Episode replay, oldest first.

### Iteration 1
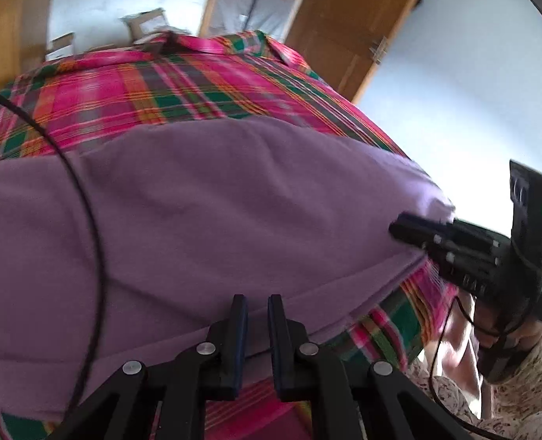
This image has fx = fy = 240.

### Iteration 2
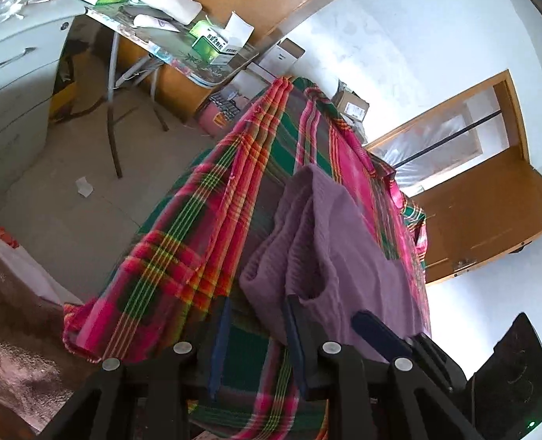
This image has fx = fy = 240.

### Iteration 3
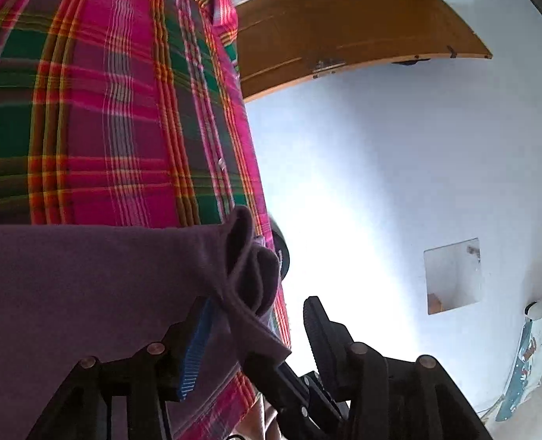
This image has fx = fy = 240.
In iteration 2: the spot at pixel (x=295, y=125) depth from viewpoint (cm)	32.6
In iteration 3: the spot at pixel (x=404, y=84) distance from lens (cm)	110.4
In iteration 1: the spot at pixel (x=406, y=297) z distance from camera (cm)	18.9
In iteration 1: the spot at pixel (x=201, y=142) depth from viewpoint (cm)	15.6
